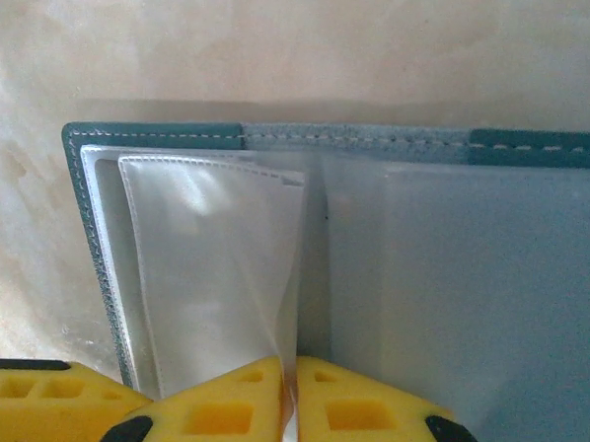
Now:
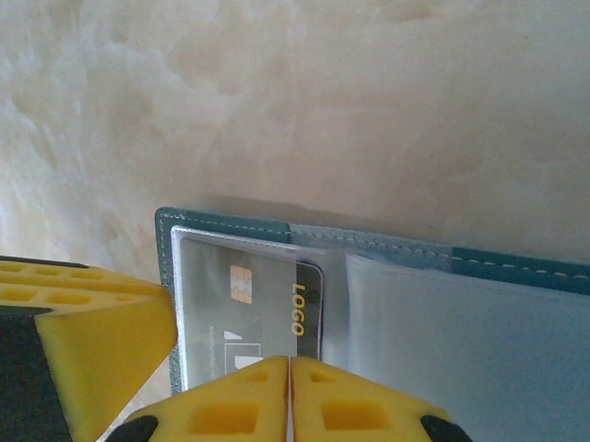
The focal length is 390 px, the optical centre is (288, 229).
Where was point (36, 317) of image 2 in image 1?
out of view
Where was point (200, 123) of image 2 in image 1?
[108, 5]
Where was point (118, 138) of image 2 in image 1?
[3, 38]
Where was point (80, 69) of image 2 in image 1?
out of view
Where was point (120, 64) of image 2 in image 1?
out of view
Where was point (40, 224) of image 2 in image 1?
out of view
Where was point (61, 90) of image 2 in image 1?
out of view
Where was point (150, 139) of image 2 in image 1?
[45, 35]
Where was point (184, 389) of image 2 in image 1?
[125, 346]
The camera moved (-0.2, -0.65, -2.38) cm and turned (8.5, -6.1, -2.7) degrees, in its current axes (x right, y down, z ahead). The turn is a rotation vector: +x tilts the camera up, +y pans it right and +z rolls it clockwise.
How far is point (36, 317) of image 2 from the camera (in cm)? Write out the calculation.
Same point in image 1: out of view, so can't triangulate
Estimated depth ≈ 8.4 cm
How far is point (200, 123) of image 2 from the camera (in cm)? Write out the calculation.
Same point in image 1: (108, 5)
Lens distortion: small
Corrected for the turn = (108, 5) rotated by (-8.5, 6.1, 2.7) degrees = (175, 77)
Disparity in y = 77 - 123 = -46 px
Pixels from centre = 77 - 229 = -152 px
Depth = (focal length * move down - pixels from centre * move ahead) / disparity = (390 * (-0.65) - (-152) * (-2.38)) / (-46) = (-253.5 - 361.76) / (-46) = -615.26 / (-46) = 13.4 cm
